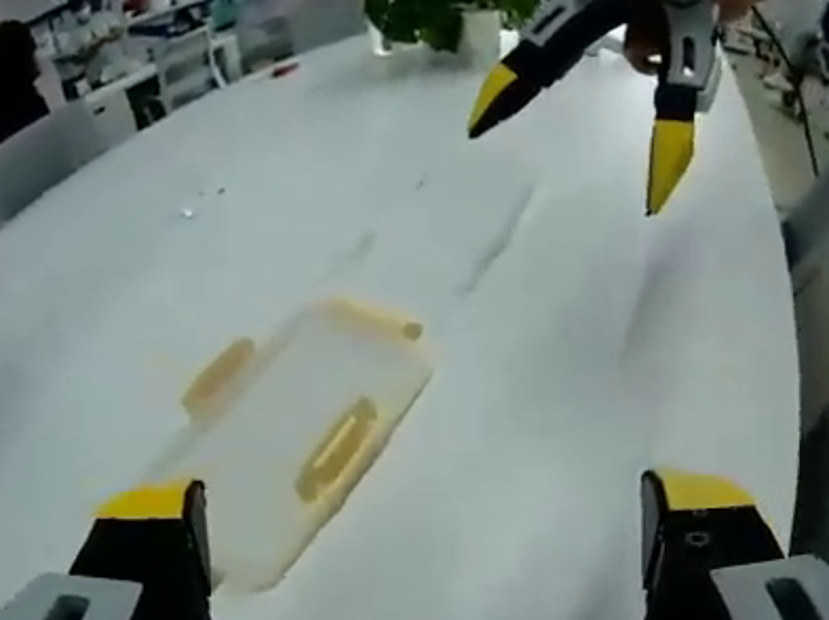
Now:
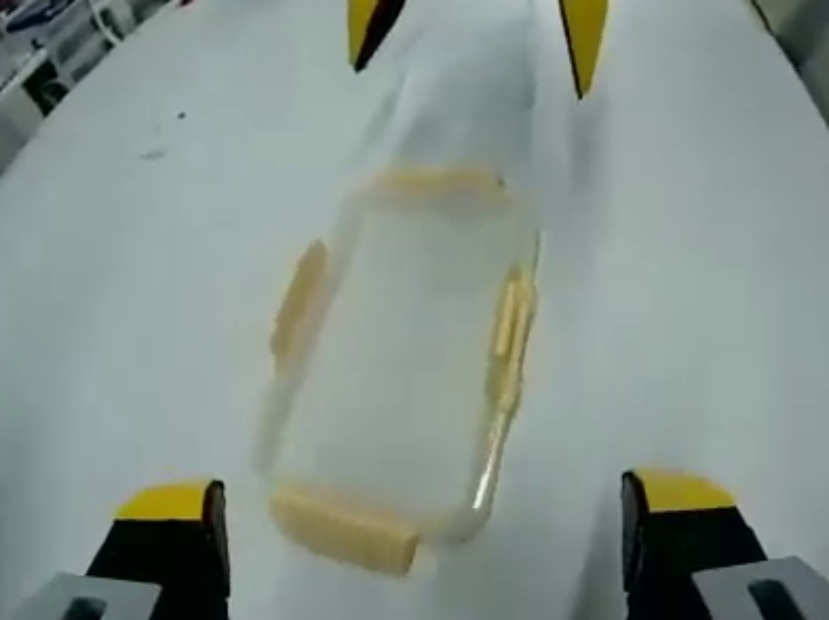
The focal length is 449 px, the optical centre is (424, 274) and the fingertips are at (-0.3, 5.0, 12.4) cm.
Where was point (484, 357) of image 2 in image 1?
[302, 465]
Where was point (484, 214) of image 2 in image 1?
[383, 353]
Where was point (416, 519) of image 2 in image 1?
[233, 565]
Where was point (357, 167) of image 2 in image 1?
[325, 285]
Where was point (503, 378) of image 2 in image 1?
[320, 486]
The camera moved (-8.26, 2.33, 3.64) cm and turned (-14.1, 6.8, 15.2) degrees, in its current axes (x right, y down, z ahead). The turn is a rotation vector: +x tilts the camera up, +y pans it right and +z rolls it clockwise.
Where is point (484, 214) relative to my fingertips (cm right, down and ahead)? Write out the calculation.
Same point in image 1: (383, 353)
Lens distortion: small
With the camera's turn undone = (383, 353) rotated by (14.1, -6.8, -15.2) degrees = (338, 258)
Shift in x = 338 - 484 = -146 px
Pixels from centre = 338 - 424 = -86 px
Depth = (focal length * move right - pixels from centre * move ahead) / shift = (449 * (-8.26) - (-86) * 3.64) / (-146) = (-3708.74 - (-313.04)) / (-146) = -3395.7 / (-146) = 23.3 cm
Right of the camera = (x - centre x) * depth / focal length = (484 - 424) * 23.3 / 449 = 3.1 cm
Down from the camera = (y - centre y) * depth / focal length = (214 - 274) * 23.3 / 449 = -3.1 cm
From the fingertips = (right, down, depth) - fingertips = (3.1, -3.1, 23.3) - (-0.3, 5.0, 12.4) = (3.4, -8.1, 10.9) cm
Between the fingers? no
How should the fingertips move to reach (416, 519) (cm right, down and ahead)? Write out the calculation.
Same point in image 1: (233, 565)
Lens distortion: too large to triangulate
Depth by eye ~ 16.4 cm
Right of the camera ~ -0.3 cm
Down from the camera ~ 10.0 cm
From the fingertips = (right, down, depth) - fingertips = (-0.3, 10.0, 16.4) - (-0.3, 5.0, 12.4) = (0.0, 5.0, 4.0) cm
Between the fingers? no
